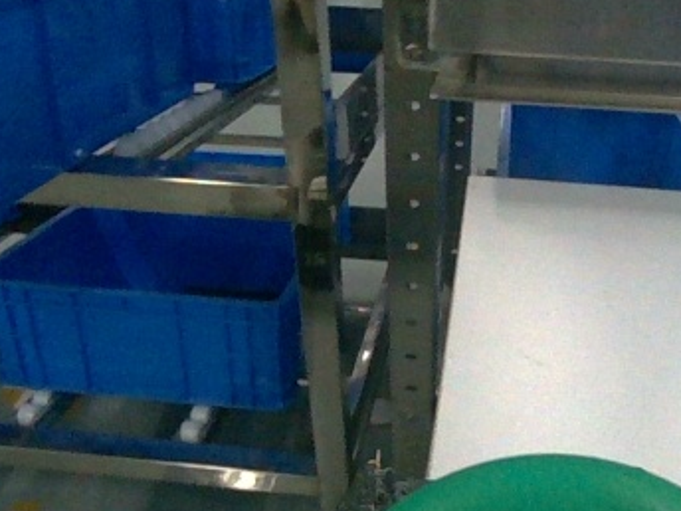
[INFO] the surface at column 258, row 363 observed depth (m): 1.07
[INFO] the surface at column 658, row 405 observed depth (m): 0.42
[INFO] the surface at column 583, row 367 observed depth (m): 0.44
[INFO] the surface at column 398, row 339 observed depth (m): 0.88
